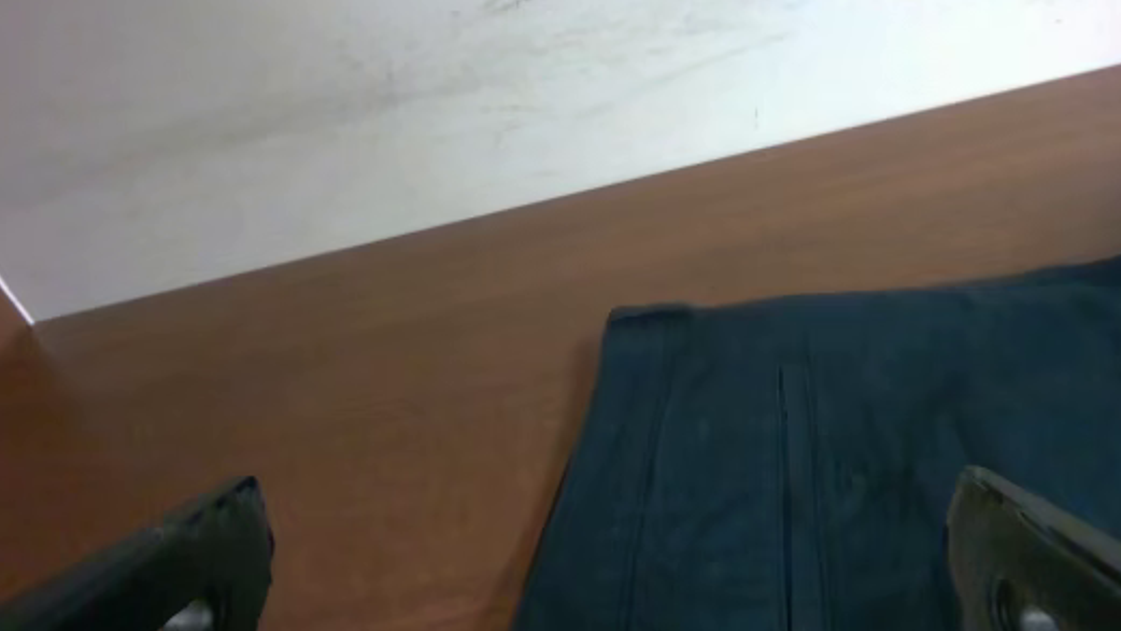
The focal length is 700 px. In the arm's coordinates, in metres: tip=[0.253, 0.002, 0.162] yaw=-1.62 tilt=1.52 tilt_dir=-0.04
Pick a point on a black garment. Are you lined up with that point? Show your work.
Black garment: pixel (795, 414)
Going straight down, the gripper lands: below the picture
Error right in the picture ≈ 0.054 m
Error up in the picture ≈ 0.194 m
Picture right, in the arm's axes = (cos(yaw), sin(yaw)) = (cos(-1.62), sin(-1.62)) = (-0.049, -0.999)
Picture up, in the arm's axes = (-sin(yaw), cos(yaw)) = (0.999, -0.049)
Move = error right × picture right + error up × picture up = 0.054 × (-0.049, -0.999) + 0.194 × (0.999, -0.049) = (0.191, -0.063) m
New position = tip + move = (0.253, 0.002) + (0.191, -0.063) = (0.444, -0.061) m
Distance to move = √(0.191² + (-0.063)²) = 0.201 m
Lined up (within 0.02 m)? 0.201 ≥ 0.02, so no
